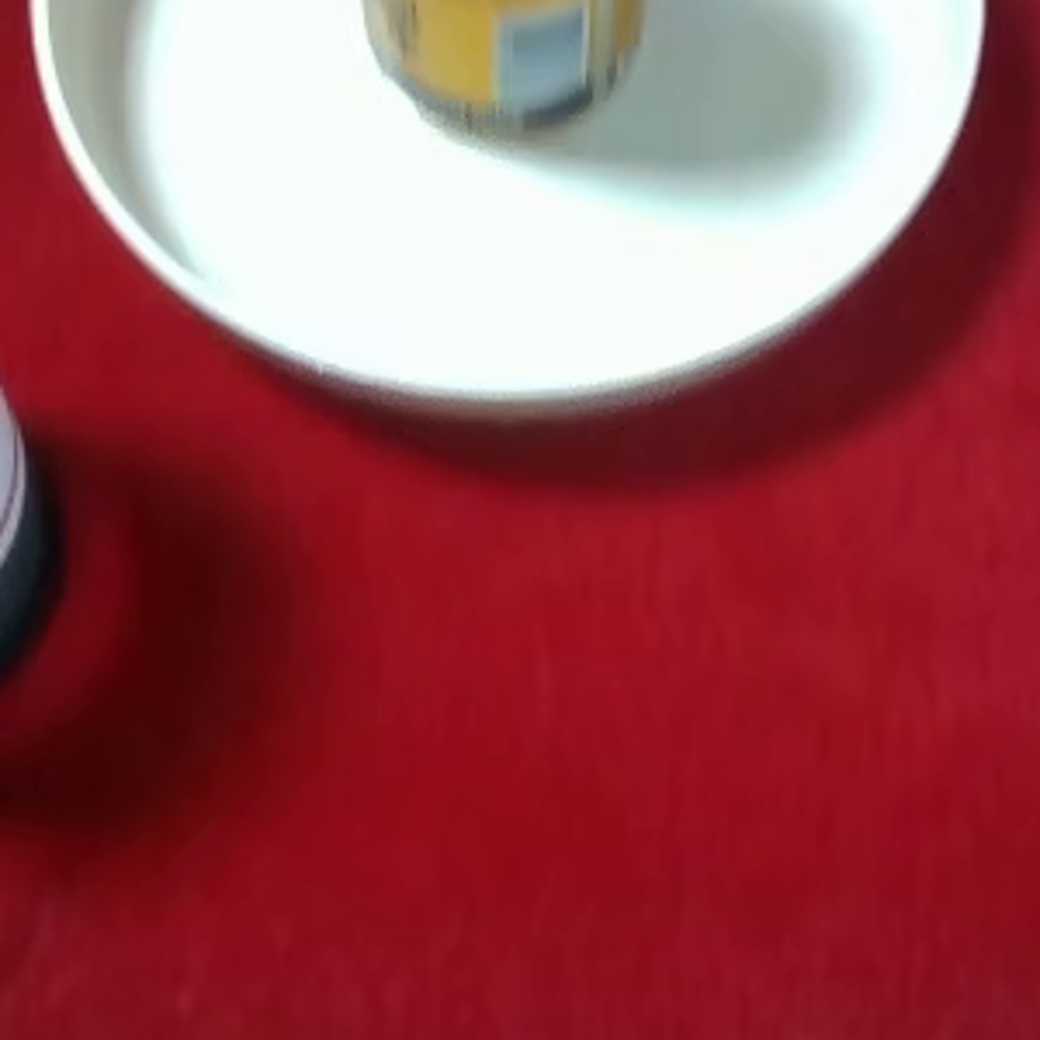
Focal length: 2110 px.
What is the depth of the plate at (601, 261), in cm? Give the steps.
Actual size ~ 20.8 cm
Edges: (32, 8), (982, 8)
Size in pixels = 982 - 32 = 950 px
Depth = focal length * actual size / size in pixels = 2110 * 20.8 / 950 = 46.2 cm
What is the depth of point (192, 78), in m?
0.49
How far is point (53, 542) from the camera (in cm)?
44.3
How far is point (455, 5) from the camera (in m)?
0.44
